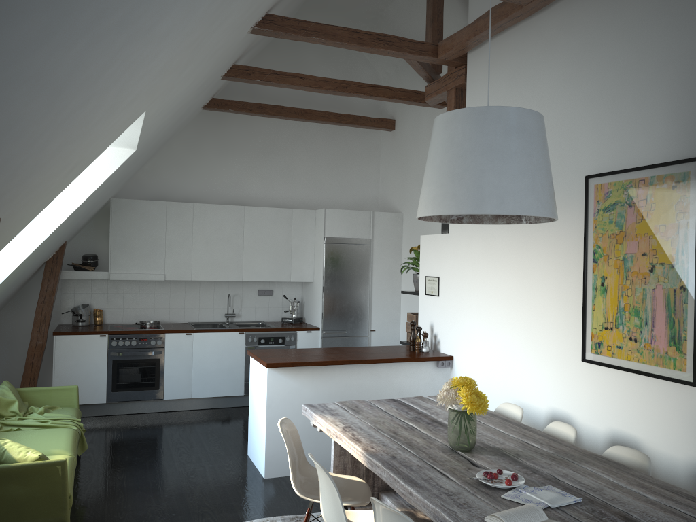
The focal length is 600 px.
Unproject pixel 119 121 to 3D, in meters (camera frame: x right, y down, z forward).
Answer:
(-1.17, -0.72, 3.10)

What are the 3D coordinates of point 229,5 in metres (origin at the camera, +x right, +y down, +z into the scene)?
(-0.60, -1.28, 3.03)

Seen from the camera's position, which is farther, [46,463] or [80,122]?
[46,463]

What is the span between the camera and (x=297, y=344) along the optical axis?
7206 millimetres

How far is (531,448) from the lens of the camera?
3106 mm

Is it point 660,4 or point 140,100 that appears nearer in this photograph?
point 140,100

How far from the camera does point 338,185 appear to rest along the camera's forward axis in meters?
8.18

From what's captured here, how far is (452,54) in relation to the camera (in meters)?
5.06

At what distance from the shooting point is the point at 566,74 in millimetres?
4062

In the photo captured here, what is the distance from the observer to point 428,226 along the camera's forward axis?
7.09m

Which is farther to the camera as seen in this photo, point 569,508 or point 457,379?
point 457,379

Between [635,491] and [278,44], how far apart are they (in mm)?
6856

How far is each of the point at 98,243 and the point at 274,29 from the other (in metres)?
3.73

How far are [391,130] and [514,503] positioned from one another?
247 inches

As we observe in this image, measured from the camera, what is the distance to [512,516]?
2.17m

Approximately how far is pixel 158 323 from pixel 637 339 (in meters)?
5.22

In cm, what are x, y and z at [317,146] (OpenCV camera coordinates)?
(-40, -153, 806)

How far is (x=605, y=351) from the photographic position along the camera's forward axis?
3650 mm

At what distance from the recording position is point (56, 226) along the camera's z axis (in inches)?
184

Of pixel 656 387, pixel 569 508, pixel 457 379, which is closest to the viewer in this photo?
pixel 569 508

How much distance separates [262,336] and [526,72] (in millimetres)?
4150

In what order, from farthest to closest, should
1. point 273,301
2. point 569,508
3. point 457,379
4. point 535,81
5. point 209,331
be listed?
1. point 273,301
2. point 209,331
3. point 535,81
4. point 457,379
5. point 569,508

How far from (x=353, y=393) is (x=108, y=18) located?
3.88 metres
